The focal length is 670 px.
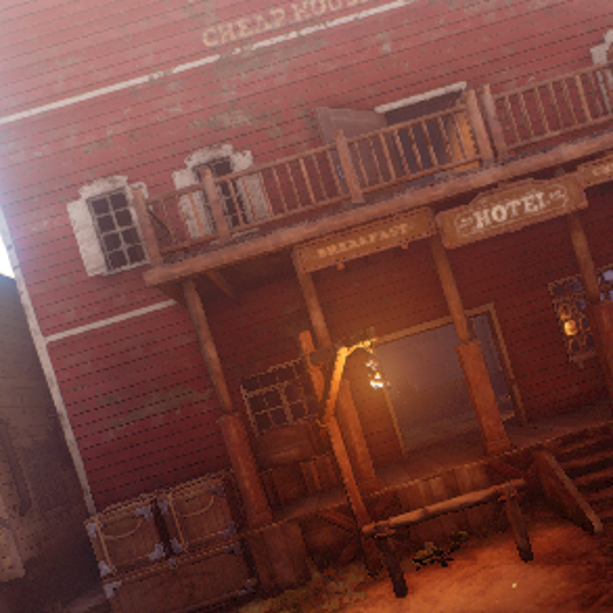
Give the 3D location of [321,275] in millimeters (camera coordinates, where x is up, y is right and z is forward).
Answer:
(494, 297, 12655)

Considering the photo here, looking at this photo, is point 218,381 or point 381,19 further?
point 381,19

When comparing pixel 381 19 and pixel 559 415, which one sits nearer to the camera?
pixel 559 415

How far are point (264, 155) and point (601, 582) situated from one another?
31.4 feet

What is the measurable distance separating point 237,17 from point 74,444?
27.4ft

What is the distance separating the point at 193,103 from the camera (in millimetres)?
13231

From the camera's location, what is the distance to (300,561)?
9.18 m

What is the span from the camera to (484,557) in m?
7.78

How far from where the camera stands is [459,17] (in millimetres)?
13237

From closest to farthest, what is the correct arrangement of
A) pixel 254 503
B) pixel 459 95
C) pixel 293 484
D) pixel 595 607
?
pixel 595 607 < pixel 254 503 < pixel 293 484 < pixel 459 95

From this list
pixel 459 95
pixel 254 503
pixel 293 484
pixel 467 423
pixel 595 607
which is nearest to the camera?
pixel 595 607

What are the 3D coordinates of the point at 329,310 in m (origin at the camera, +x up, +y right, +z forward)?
(-0.15, 0.45, 12.57)

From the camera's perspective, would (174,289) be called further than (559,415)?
No

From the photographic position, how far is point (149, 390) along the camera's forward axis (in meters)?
12.5

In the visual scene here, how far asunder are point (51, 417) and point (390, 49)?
418 inches

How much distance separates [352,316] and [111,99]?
232 inches

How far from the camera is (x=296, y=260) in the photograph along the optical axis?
9949 mm

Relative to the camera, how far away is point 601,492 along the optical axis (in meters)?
7.98

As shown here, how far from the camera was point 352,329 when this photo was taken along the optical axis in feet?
40.9

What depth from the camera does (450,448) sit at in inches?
455

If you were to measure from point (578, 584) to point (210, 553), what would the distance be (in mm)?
5405

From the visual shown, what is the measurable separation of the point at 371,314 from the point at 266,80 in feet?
15.3

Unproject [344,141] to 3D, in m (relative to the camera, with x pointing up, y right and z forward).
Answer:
(2.18, 0.55, 9.71)
